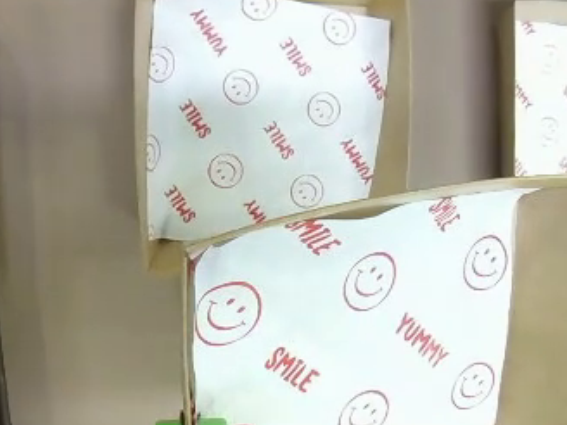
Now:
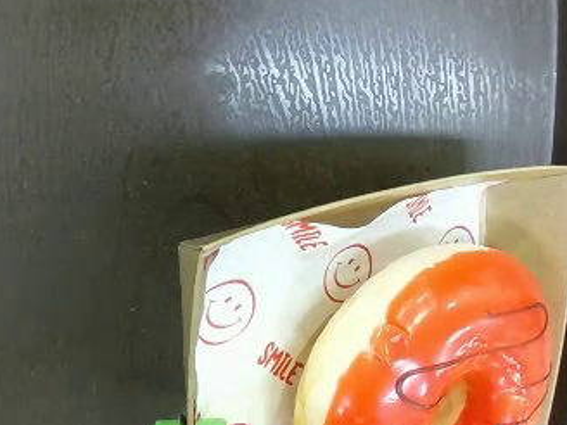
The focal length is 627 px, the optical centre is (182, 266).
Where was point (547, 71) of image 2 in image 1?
out of view
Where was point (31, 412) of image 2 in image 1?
out of view
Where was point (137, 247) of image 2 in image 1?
out of view
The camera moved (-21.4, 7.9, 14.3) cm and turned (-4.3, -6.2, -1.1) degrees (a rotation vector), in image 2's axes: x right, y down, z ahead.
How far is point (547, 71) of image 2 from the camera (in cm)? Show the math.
In image 1: out of view, so can't triangulate
Depth ~ 19.5 cm
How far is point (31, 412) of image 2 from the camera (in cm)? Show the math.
In image 1: out of view, so can't triangulate
Depth ~ 24.8 cm
